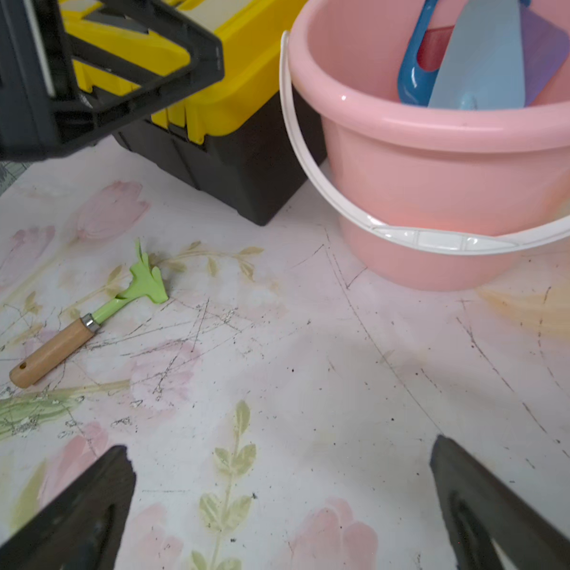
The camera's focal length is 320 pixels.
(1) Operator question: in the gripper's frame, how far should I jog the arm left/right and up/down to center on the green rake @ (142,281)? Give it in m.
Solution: The gripper should go 0.155 m left and 0.075 m down.
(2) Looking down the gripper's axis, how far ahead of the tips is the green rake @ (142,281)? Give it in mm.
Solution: Around 255 mm forward.
